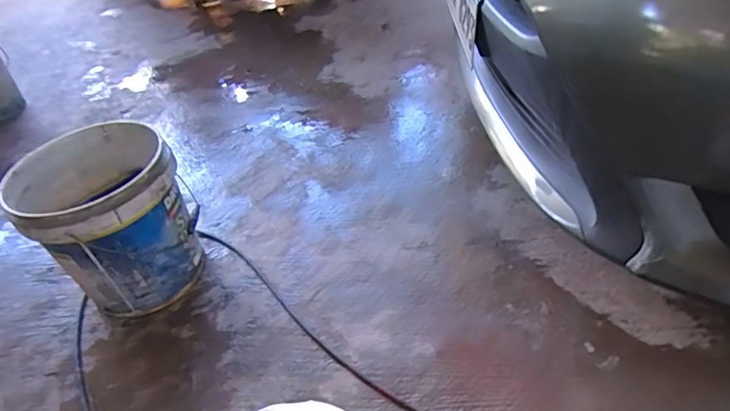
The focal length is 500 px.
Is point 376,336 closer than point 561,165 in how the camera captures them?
No

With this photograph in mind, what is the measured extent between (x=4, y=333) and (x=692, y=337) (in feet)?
4.75

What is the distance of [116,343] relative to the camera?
1100 millimetres

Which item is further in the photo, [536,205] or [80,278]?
[536,205]

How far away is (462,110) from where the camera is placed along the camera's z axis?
1.60 meters

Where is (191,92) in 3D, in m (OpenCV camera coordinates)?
(-0.677, -0.442, 1.961)

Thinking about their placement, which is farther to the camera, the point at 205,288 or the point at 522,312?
the point at 205,288

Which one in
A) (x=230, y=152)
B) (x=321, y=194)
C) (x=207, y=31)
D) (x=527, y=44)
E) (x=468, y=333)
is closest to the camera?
(x=527, y=44)

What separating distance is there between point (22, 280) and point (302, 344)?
78.8cm

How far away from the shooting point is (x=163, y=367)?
1019mm

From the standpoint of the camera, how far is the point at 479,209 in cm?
123.6

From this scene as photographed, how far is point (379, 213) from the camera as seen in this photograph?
126.5cm

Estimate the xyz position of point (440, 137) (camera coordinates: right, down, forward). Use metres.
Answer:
(0.226, -0.203, 1.498)

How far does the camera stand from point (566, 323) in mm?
964

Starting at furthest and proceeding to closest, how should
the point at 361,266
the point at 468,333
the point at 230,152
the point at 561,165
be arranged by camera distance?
the point at 230,152
the point at 361,266
the point at 468,333
the point at 561,165

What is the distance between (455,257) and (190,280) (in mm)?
606

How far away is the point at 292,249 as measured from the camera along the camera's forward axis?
48.00 inches

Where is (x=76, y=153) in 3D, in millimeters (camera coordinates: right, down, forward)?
(-644, -115, 1127)

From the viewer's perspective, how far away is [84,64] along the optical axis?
2.41m

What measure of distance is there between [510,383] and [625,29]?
0.72 m

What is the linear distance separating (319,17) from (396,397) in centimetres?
186.4

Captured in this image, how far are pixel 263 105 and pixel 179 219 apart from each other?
2.584 ft

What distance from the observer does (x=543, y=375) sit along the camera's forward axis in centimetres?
89.0
